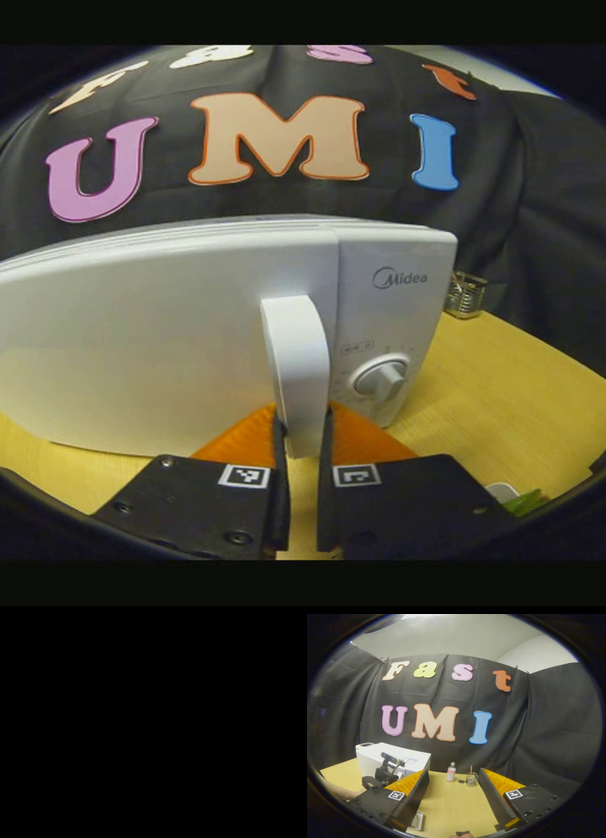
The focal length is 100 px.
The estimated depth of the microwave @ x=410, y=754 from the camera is fifty-seven centimetres.
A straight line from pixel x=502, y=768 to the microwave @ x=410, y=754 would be eighty-five centimetres long.
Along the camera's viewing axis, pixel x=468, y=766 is eighty-two centimetres out.
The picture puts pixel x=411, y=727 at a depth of seventy-nine centimetres.
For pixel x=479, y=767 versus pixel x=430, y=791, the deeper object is pixel x=479, y=767.
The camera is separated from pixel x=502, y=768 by eighty-four centimetres.
